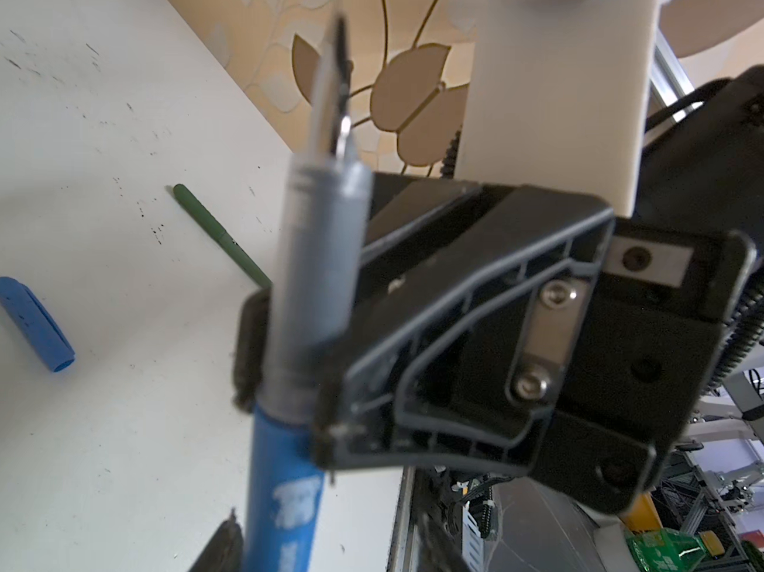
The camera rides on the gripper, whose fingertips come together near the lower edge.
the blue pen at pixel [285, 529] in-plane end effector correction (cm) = left: 0.6, up: 3.6
